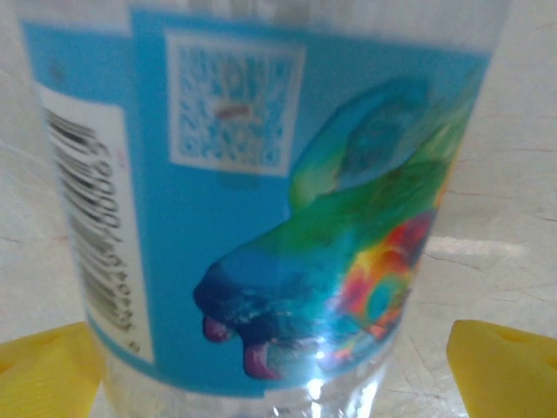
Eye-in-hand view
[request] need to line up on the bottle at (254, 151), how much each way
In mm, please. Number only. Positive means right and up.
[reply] -6, 48
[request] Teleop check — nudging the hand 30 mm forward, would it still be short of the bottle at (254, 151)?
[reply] No.
